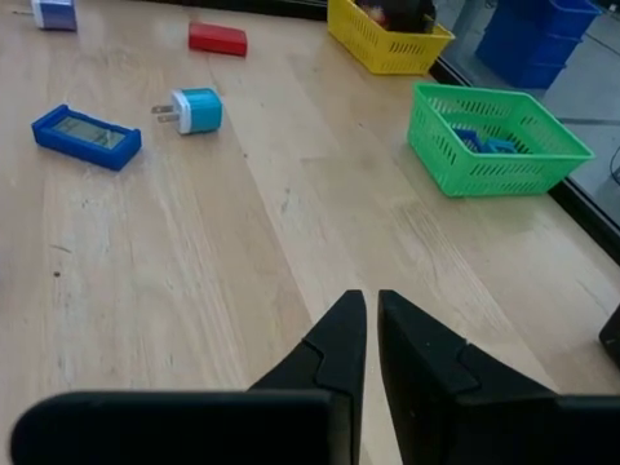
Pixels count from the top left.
**Question:** Looking at this photo, what's the depth of the point at [145, 84]? Roughly is fine. Answer in a sentence.
**Answer:** The camera depth at the point at [145, 84] is 39 cm.

**Question:** Depth to the point at [330, 340], please. Roughly is fine. Answer in a sentence.
**Answer:** The picture puts the point at [330, 340] at a depth of 7 cm.

**Question:** Is it the point at [372, 154] or the point at [134, 133] that's farther from the camera? Answer in a sentence.
**Answer:** In terms of distance to the camera, between the point at [372, 154] and the point at [134, 133] the larger belongs to the point at [372, 154].

**Question:** does the point at [464, 216] sit closer to the lens than the point at [556, 368] does
Write 1 for yes and 0 for no.
**Answer:** 0

**Question:** distance from camera to the point at [381, 415]? Roughly is fine. Answer in a sentence.
**Answer:** From where the picture was taken, the point at [381, 415] is about 22 cm away.

